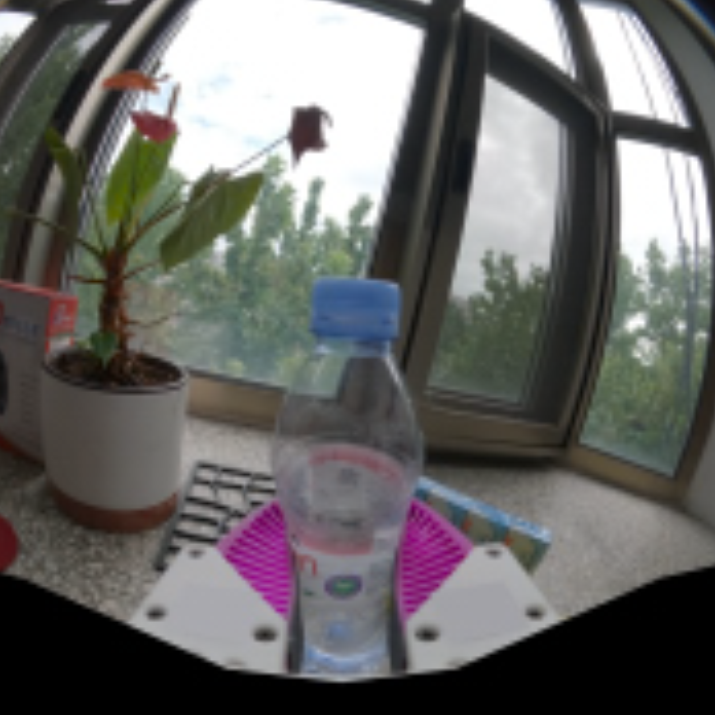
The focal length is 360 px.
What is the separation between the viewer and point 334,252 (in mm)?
699

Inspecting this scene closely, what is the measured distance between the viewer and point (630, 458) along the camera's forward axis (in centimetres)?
76.2

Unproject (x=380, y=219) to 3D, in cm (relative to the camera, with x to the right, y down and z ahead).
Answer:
(4.7, -27.7, 68.7)

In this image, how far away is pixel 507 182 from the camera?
738 mm

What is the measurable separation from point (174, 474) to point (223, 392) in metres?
0.34

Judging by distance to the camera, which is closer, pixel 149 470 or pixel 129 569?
pixel 129 569

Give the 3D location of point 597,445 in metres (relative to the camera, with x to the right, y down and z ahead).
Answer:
(0.705, 0.256, 0.850)

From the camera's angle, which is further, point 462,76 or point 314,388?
point 462,76

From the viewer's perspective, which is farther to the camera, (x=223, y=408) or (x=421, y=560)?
(x=223, y=408)

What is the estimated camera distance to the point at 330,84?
24.55 inches

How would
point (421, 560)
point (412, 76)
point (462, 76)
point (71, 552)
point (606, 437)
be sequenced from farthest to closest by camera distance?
point (606, 437), point (412, 76), point (462, 76), point (71, 552), point (421, 560)

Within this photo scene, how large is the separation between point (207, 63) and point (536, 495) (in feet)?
3.83

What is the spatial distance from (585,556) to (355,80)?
1.02 metres

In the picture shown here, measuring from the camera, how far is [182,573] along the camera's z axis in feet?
0.26

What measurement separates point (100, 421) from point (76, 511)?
112 millimetres

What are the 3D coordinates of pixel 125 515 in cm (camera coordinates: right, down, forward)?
(-21.7, 15.1, 26.2)

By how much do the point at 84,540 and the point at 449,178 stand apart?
2.500 ft

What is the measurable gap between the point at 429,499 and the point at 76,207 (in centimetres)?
46.3

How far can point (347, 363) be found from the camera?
3.95 inches

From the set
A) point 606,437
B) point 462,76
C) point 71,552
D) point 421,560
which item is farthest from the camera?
point 606,437

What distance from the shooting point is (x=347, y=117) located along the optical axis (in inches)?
25.60

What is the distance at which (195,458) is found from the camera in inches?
18.79

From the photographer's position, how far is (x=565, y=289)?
0.82 m
